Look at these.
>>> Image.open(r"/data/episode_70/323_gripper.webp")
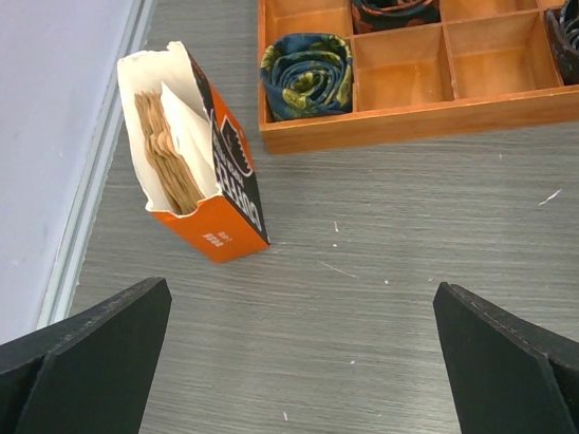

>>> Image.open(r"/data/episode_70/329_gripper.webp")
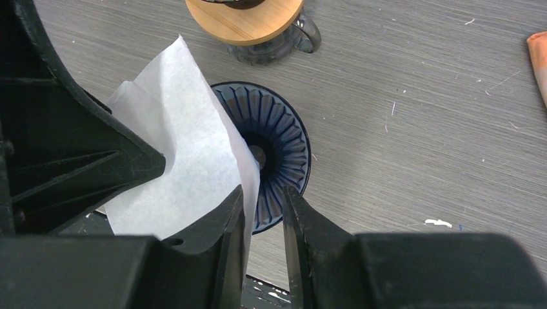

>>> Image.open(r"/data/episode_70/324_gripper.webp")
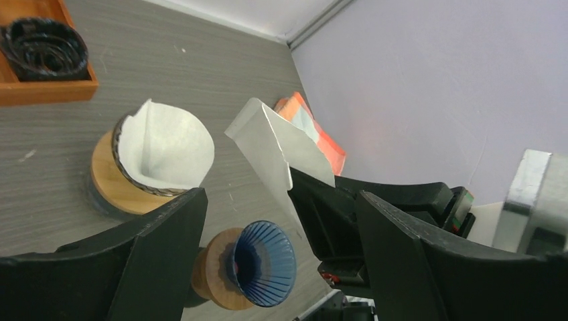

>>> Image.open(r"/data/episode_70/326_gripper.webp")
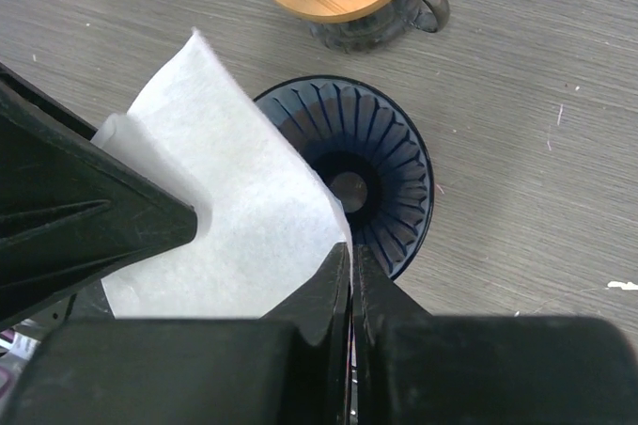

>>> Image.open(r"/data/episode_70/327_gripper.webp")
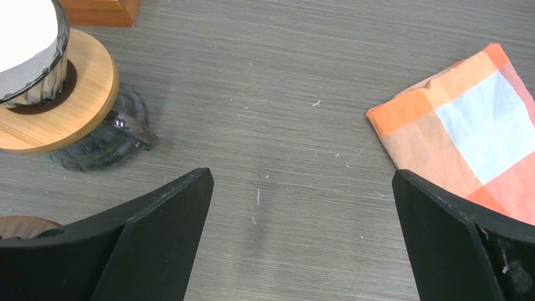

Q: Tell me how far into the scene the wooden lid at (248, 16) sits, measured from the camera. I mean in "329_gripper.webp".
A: Approximately 259 millimeters.
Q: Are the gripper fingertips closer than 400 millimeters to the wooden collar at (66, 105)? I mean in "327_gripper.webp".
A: Yep.
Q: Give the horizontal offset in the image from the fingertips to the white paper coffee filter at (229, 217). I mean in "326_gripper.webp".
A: 46 millimeters left.
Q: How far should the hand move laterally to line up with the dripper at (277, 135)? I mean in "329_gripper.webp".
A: Estimate: 8 millimeters right.
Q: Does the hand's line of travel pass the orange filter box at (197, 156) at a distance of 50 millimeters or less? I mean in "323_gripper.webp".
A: Nope.
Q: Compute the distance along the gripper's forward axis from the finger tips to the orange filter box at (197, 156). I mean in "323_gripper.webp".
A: Estimated 171 millimeters.
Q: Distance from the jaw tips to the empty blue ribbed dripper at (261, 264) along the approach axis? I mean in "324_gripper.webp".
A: Looks like 57 millimeters.
